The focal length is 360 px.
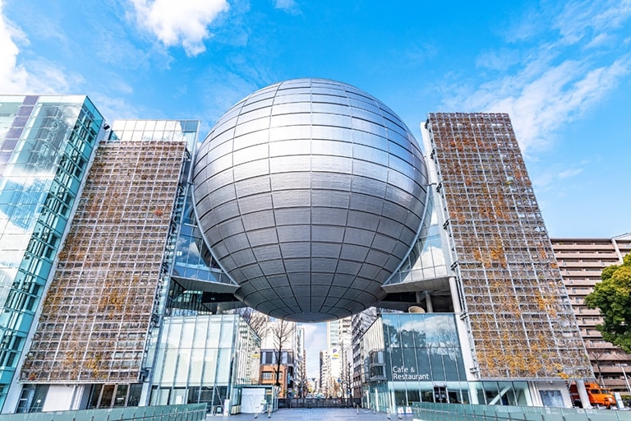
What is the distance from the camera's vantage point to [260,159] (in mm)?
29109

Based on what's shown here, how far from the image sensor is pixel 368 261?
3070 cm

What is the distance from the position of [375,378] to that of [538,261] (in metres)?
16.9

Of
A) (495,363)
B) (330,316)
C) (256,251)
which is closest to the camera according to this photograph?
(495,363)

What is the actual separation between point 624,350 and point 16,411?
45680mm

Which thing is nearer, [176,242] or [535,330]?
[535,330]

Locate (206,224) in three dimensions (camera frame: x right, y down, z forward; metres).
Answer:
(-9.80, 1.29, 32.25)

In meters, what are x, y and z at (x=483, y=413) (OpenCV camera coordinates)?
(6.58, 7.94, 14.04)

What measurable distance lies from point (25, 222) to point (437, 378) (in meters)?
34.1

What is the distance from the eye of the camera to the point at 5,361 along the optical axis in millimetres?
24750

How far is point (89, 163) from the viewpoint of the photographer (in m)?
33.9

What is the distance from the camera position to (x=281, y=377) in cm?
6656

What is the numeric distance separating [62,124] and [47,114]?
5.61 ft

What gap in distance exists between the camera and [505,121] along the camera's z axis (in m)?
35.9

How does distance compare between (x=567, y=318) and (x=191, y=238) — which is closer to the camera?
(x=567, y=318)

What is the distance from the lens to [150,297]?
28.0 m

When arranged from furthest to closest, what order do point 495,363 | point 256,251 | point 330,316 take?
1. point 330,316
2. point 256,251
3. point 495,363

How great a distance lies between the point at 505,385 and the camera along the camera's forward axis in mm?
25609

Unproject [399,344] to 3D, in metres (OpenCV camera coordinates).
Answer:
(6.61, 10.48, 28.12)

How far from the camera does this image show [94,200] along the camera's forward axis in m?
31.9

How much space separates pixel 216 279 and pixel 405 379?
17.6m

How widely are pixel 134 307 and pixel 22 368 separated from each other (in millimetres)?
8014
